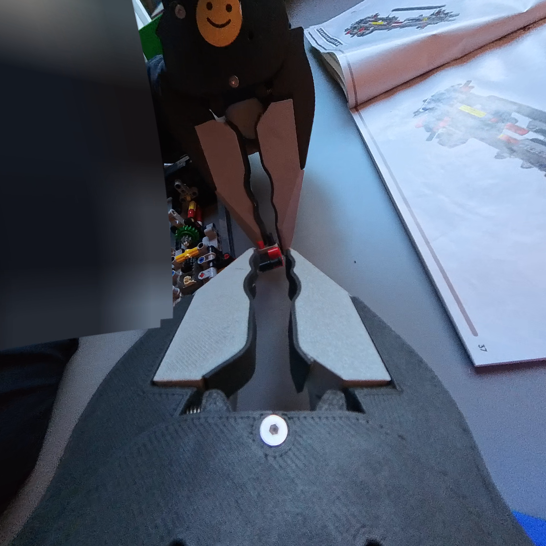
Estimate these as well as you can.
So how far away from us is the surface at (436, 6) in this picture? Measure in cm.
25 centimetres

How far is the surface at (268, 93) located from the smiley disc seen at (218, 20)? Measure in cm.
4 centimetres

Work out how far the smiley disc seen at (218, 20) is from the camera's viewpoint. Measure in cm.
13 centimetres

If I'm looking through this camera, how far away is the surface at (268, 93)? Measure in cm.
14 centimetres

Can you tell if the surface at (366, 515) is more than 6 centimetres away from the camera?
no

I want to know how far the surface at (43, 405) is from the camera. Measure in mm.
209 millimetres

